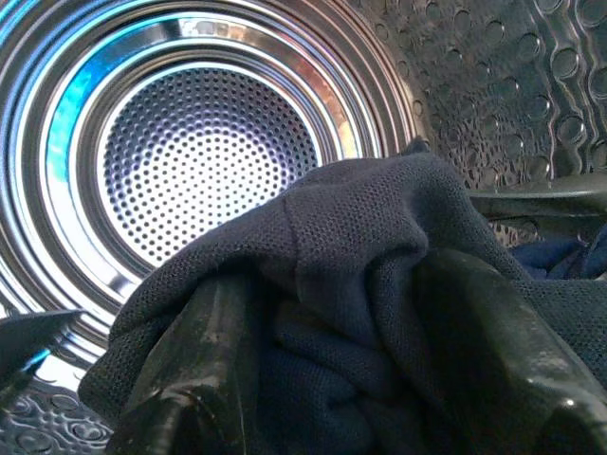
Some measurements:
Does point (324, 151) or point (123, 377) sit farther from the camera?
point (324, 151)
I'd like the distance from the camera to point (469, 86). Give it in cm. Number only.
44
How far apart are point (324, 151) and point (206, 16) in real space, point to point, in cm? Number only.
24
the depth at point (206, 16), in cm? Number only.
50
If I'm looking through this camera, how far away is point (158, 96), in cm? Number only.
52
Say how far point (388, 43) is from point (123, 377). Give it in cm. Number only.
54
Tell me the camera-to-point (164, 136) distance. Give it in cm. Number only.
53
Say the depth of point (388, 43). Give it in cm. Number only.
51
